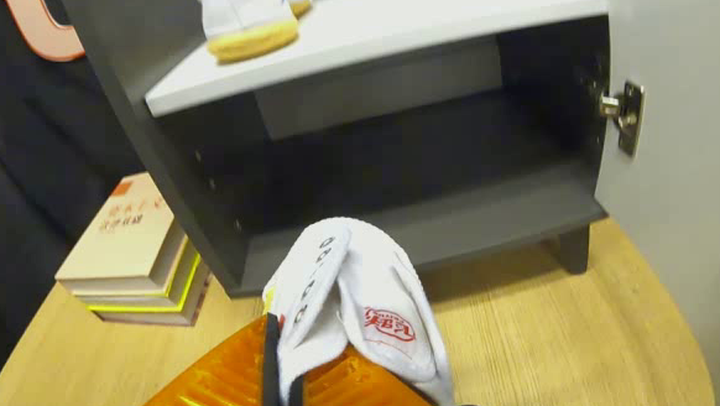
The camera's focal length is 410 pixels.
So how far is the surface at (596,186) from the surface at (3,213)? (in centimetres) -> Estimated: 107.3 cm.
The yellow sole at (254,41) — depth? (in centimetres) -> 22.2 cm.
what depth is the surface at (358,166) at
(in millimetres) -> Roughly 460 mm.
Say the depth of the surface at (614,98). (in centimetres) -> Its depth is about 25.1 cm.
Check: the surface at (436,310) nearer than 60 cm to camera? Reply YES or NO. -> YES
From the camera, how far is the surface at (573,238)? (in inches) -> I'd say 14.7 in.
